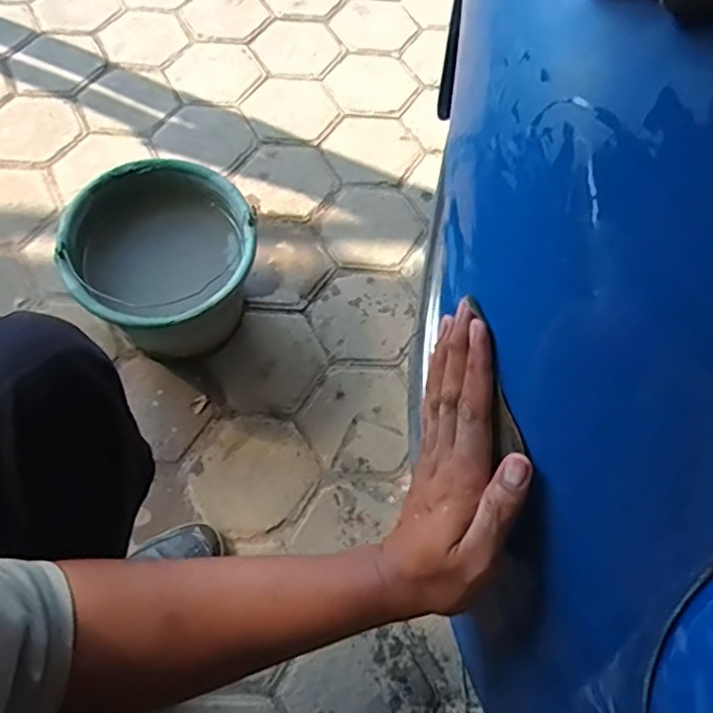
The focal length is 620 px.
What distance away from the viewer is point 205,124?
1313 millimetres

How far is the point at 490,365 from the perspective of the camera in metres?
0.414

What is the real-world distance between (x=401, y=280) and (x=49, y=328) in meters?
0.770

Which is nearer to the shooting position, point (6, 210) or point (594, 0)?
point (594, 0)

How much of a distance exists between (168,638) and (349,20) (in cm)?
144.6

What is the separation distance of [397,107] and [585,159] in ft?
3.562

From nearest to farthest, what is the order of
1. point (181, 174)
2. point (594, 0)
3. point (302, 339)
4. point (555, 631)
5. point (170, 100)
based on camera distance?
point (594, 0) → point (555, 631) → point (181, 174) → point (302, 339) → point (170, 100)

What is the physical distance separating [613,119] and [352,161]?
985mm

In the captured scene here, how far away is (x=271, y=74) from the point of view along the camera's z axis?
4.592 ft

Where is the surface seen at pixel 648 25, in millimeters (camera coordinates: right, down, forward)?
(163, -185, 349)

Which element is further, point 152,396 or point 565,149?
point 152,396

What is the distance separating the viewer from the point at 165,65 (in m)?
1.392

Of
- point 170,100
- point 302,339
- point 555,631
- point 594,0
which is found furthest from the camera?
point 170,100

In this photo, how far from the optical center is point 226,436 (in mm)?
1014

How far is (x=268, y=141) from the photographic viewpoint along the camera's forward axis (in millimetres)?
1303

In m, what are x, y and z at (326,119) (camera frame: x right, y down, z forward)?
(-0.065, -0.513, 1.349)

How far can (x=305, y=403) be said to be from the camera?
3.432ft

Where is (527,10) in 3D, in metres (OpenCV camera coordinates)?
(0.111, -0.226, 0.407)

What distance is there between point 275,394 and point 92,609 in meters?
0.651

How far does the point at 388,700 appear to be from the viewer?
842mm

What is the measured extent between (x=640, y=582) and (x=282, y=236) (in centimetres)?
94.5

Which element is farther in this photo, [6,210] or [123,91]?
[123,91]

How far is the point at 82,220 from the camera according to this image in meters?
0.951
